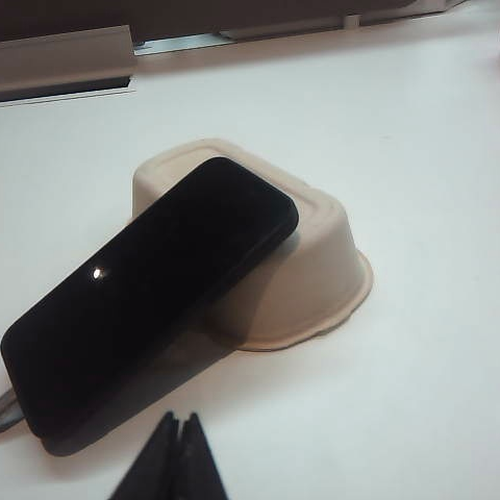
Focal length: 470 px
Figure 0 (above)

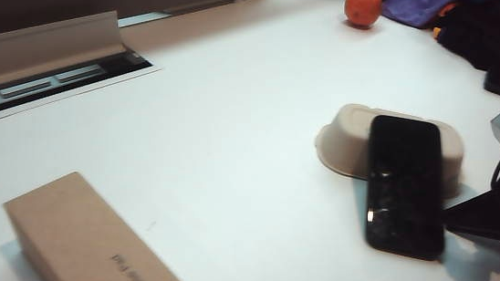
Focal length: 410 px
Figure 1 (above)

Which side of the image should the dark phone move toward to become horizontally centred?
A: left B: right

A: left

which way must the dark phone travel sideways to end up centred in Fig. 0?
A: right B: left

A: right

